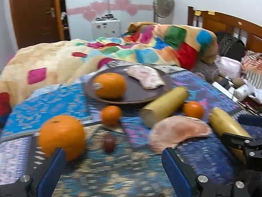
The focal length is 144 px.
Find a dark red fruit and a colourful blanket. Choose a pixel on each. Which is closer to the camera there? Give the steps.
Dark red fruit: at (110, 143), depth ≈ 18.8 cm
Colourful blanket: at (137, 49), depth ≈ 67.5 cm
Compare the depths: 18.8 < 67.5
Closer: dark red fruit
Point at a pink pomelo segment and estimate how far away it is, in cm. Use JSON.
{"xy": [147, 77], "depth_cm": 31.4}
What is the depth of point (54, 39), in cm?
219.3
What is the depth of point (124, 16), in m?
1.81
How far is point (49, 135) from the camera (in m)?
0.16
